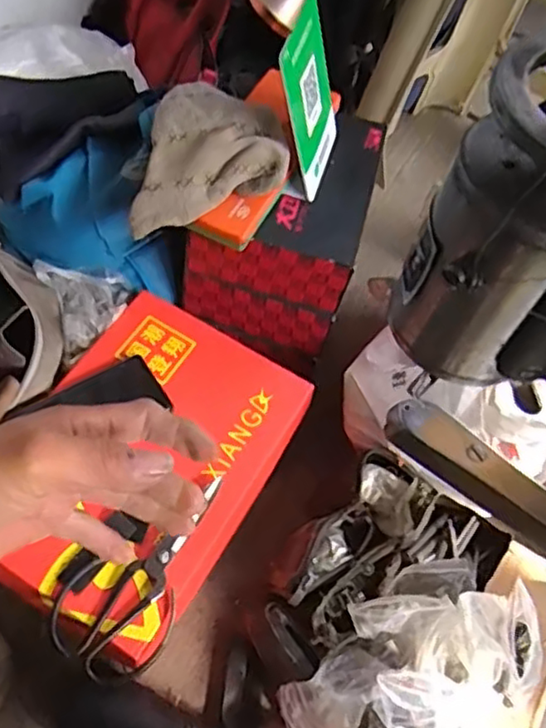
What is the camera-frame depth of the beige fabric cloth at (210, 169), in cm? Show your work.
Edge pixels: (148, 158), (290, 158)
Real span parallel to the image plane ≈ 13.1 cm
Span in the image = 290 - 148 = 142 px
Focal length ≈ 670 px
Depth = focal length * real span / span in the image = 670 * 13.1 / 142 = 61.8 cm
